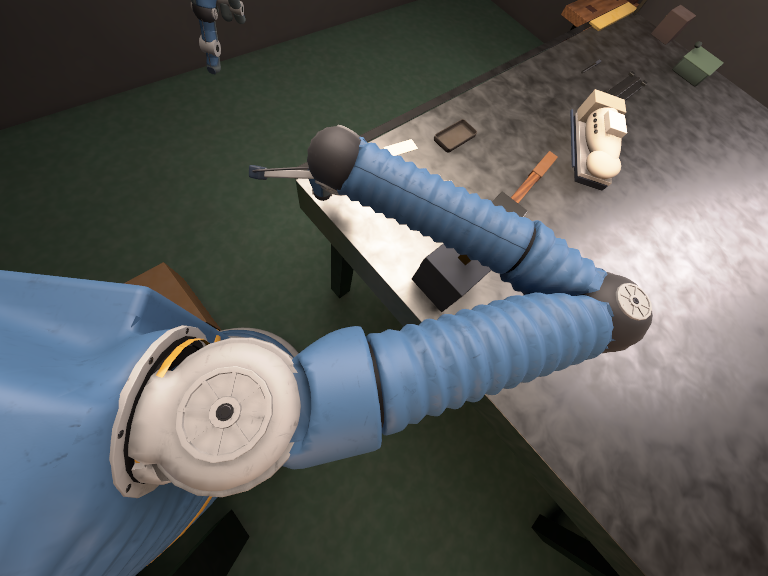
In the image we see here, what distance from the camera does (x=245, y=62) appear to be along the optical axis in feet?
6.393

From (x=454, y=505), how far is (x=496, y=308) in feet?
4.234

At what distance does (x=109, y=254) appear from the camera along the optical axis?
135.8 cm

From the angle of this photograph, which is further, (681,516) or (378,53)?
(378,53)

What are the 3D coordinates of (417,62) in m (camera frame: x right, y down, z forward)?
(0.263, -1.771, 2.263)

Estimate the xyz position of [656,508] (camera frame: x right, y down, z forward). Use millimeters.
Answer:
(580, 469, 613)

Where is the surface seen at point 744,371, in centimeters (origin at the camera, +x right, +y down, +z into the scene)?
(97.5, 22.6, 77.9)

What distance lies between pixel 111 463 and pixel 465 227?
394mm

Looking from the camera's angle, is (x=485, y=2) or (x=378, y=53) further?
(x=485, y=2)

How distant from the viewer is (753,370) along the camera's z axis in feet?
2.577

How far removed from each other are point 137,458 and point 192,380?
63 mm

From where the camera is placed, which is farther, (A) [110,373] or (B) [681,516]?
(B) [681,516]

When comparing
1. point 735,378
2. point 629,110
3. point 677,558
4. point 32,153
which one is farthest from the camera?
point 32,153

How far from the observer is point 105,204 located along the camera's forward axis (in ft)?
4.724

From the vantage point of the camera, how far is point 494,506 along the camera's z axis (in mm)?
1257

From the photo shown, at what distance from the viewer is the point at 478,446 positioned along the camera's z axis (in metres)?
1.334

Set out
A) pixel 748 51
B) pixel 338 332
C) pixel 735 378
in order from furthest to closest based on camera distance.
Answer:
pixel 748 51
pixel 735 378
pixel 338 332

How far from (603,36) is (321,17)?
1884mm

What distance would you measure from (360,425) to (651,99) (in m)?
1.716

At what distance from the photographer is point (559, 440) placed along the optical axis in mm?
630

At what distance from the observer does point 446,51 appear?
2.379 metres

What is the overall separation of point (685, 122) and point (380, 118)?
1.565m

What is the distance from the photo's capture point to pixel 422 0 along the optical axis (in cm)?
259.0
